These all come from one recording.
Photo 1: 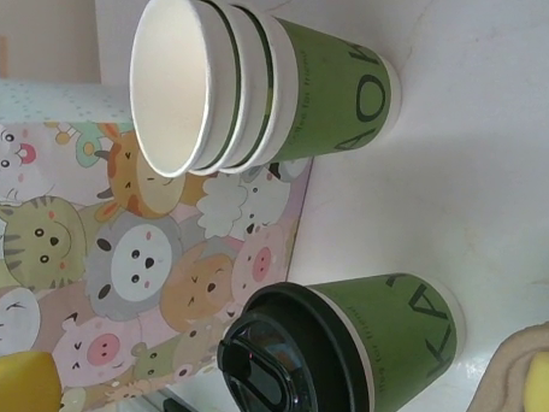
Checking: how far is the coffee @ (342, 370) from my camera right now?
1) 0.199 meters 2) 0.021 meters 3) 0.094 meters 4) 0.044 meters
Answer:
1)
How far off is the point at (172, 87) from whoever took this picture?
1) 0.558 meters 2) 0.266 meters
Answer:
2)
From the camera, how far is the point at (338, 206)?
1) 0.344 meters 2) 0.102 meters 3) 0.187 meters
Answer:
1)
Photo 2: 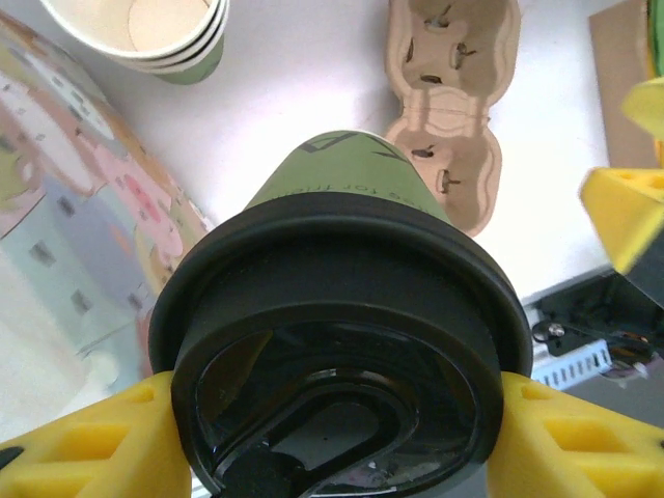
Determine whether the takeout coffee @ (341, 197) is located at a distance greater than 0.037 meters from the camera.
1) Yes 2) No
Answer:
1)
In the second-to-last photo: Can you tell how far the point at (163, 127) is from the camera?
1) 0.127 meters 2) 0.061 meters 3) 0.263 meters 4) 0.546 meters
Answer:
3)
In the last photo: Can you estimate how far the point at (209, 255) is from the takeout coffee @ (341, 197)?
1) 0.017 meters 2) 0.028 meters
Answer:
2)
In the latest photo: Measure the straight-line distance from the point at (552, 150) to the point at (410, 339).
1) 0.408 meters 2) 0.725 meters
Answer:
1)
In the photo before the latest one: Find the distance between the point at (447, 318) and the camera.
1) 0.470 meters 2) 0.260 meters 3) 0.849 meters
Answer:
2)
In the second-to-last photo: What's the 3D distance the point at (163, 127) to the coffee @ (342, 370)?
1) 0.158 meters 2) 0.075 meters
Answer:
1)
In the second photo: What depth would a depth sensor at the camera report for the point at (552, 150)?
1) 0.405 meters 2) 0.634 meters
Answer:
1)
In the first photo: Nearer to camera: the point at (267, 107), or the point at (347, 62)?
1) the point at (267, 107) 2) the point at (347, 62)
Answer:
1)
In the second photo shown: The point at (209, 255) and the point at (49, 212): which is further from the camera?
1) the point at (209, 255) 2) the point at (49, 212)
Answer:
2)
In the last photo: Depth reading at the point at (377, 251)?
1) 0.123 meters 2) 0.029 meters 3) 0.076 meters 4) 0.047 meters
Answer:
3)
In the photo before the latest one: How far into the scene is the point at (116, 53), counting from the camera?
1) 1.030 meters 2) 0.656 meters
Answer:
2)
